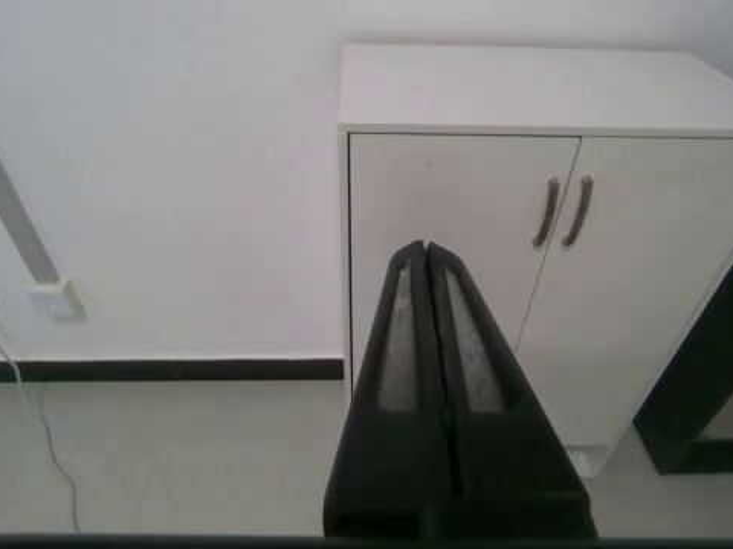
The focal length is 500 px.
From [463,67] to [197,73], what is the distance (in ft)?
1.45

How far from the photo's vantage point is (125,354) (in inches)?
51.07

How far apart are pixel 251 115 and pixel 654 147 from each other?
0.64 m

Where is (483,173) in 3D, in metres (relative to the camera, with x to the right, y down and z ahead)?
(0.145, -0.126, 0.615)

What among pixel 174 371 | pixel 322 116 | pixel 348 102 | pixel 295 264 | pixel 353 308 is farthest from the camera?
pixel 174 371

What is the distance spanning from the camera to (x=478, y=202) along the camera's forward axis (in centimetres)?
64.2

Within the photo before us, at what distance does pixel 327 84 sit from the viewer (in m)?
0.85

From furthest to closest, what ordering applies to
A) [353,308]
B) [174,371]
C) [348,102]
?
[174,371] > [353,308] > [348,102]

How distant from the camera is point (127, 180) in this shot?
97.2 cm

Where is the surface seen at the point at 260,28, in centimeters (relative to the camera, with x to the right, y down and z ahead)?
(-16.9, -39.3, 80.3)

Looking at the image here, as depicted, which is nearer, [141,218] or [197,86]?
[197,86]

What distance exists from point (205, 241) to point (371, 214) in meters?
0.55

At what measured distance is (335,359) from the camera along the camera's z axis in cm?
131.5

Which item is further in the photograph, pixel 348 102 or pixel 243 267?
pixel 243 267

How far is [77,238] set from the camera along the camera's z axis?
1.06 metres

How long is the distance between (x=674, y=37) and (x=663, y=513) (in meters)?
1.02

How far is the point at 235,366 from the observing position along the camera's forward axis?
4.318 feet

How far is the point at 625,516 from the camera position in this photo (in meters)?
1.12

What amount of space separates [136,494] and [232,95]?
0.91 m

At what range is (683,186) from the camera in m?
0.64

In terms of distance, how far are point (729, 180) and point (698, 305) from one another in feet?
0.77

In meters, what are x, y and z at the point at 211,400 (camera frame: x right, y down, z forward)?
(-0.402, 0.328, 1.306)

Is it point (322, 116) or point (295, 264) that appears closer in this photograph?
point (322, 116)
